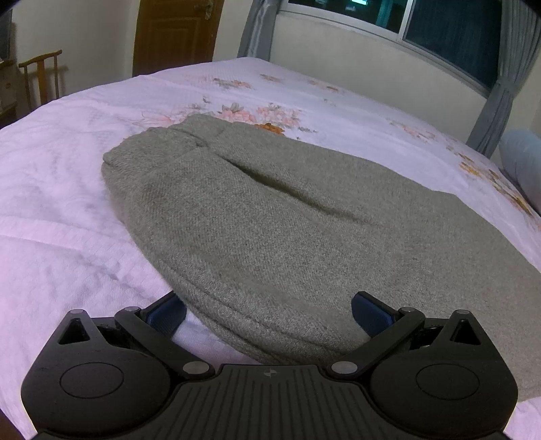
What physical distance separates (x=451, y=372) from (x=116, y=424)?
0.273ft

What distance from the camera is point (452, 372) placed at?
1.87 inches

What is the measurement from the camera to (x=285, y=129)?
0.357 metres

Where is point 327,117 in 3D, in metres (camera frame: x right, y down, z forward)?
(0.116, -0.242, 0.466)

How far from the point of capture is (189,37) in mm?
1381

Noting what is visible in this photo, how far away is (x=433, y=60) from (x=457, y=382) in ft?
6.213

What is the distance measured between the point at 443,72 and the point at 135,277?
75.58 inches

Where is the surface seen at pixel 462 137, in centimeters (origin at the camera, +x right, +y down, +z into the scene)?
(136.1, -70.2, 129.9)

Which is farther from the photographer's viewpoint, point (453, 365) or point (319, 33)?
point (319, 33)

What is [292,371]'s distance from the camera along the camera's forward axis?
61 millimetres

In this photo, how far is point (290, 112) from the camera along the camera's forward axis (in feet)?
1.422

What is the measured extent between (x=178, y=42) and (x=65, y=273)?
2093 mm

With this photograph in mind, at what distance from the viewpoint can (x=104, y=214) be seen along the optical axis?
15.4 centimetres

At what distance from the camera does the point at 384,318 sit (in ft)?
0.326

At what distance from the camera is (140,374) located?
5.3cm

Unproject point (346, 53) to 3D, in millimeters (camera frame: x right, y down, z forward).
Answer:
(488, -1175, 1256)

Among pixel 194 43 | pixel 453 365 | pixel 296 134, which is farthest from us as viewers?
pixel 194 43

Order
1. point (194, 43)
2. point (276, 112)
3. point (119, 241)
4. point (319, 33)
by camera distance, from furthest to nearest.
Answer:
point (194, 43) > point (319, 33) > point (276, 112) > point (119, 241)

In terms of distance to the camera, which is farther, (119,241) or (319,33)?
(319,33)

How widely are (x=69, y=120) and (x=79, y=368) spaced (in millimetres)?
391

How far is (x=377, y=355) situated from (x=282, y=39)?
1.829 m

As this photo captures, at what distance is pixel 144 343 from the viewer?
0.070 metres

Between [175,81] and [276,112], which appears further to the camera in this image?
[175,81]
